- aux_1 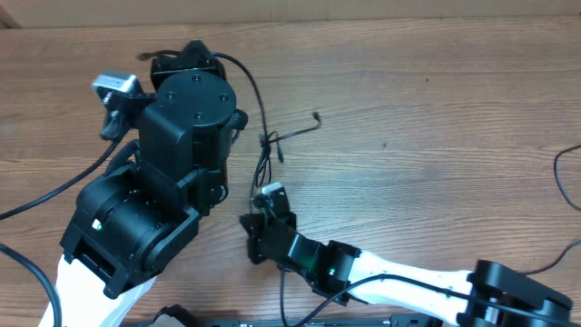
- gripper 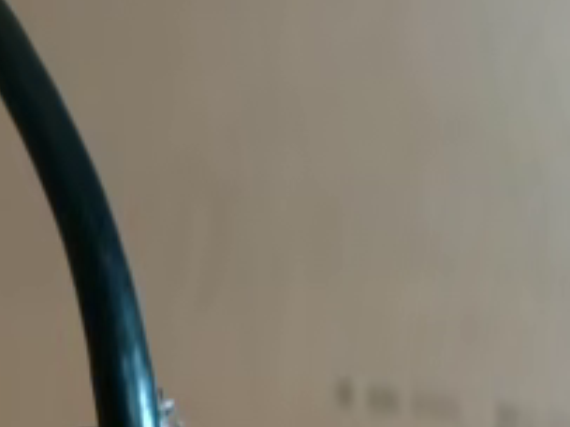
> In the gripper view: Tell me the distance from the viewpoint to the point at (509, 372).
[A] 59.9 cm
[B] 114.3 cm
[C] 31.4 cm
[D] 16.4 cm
[A]
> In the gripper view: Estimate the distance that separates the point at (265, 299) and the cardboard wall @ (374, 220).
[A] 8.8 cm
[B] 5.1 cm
[A]
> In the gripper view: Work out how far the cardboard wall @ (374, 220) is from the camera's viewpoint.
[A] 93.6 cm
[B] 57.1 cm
[B]
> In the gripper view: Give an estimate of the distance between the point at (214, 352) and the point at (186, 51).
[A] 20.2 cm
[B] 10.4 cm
[A]
